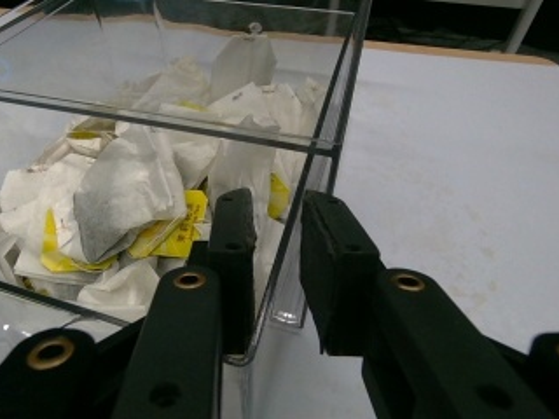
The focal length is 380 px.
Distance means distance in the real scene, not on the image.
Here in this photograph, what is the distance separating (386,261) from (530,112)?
0.200m

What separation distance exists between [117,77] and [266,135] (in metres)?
0.193

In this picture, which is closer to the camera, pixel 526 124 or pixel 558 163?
pixel 558 163

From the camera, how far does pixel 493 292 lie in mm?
203

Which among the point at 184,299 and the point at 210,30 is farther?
the point at 210,30

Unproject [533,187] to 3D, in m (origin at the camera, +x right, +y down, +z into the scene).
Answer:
(0.161, -0.014, 0.256)

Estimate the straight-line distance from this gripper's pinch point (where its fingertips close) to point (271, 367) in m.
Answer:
0.088

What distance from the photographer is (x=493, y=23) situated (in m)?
1.740

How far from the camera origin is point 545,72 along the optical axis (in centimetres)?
35.7

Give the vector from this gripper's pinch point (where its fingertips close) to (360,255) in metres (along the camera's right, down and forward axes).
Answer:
(0.017, 0.003, -0.036)

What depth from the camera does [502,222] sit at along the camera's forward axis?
9.25 inches

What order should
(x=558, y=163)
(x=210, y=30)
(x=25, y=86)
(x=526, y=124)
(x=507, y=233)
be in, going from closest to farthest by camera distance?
(x=25, y=86) → (x=507, y=233) → (x=558, y=163) → (x=526, y=124) → (x=210, y=30)

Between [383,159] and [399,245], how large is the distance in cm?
7.3

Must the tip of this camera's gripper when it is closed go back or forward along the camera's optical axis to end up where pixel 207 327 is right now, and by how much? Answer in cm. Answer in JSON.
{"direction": "back", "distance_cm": 5.5}

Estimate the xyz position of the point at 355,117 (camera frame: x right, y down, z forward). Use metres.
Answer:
(0.058, -0.071, 0.301)

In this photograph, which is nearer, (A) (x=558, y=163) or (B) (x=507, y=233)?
(B) (x=507, y=233)

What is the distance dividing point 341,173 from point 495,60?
24.1 cm

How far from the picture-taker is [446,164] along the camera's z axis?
26.8cm

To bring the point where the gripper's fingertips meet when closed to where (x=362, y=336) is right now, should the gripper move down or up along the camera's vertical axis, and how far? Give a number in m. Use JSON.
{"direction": "down", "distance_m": 0.020}

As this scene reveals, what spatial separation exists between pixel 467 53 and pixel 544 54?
179.4 centimetres

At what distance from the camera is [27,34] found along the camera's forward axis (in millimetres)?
164

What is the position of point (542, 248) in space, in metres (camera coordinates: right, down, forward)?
(0.145, 0.022, 0.223)

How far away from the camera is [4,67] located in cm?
15.4

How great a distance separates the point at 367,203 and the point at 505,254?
7.8 cm

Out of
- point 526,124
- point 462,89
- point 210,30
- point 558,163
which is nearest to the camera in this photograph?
point 558,163

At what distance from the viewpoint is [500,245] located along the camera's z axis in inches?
8.81

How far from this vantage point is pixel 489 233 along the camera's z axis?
22.9 centimetres
